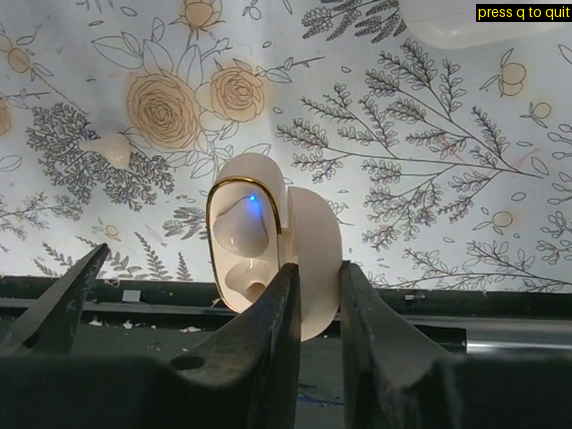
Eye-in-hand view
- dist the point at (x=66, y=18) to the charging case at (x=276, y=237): 16.1 centimeters.
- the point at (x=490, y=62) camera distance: 18.6 centimeters.
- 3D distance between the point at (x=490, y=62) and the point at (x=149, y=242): 20.9 centimeters.
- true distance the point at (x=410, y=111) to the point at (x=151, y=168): 13.9 centimeters.
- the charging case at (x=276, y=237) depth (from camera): 14.5 centimeters.
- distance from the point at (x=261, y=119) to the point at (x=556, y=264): 16.1 centimeters.
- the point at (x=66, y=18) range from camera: 22.8 centimeters.
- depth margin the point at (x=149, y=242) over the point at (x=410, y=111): 8.5 centimeters.
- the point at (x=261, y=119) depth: 22.8 centimeters.
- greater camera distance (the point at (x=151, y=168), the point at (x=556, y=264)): The point at (x=151, y=168).
